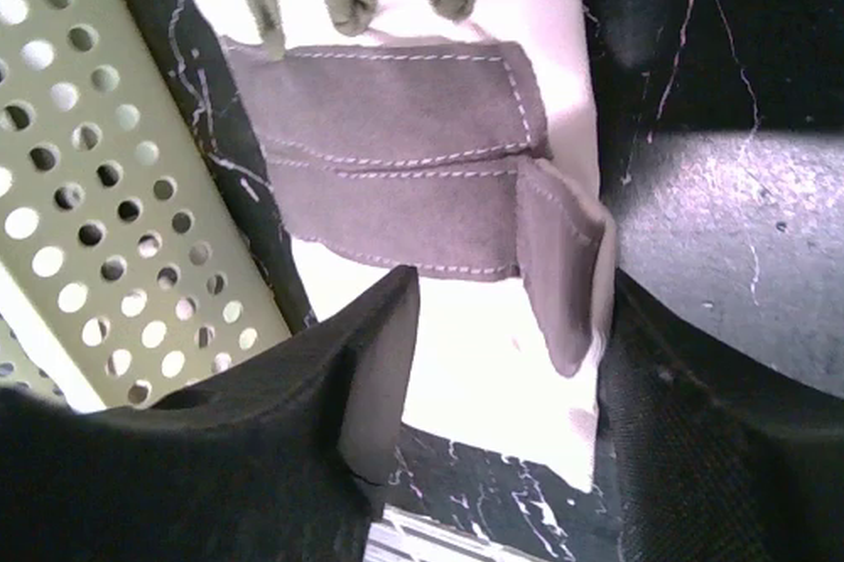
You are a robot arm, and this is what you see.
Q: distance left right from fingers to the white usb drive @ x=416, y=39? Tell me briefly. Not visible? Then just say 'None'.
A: None
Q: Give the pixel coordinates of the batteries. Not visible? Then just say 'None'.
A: None
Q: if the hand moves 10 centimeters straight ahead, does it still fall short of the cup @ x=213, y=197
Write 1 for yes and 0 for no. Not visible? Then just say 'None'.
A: None
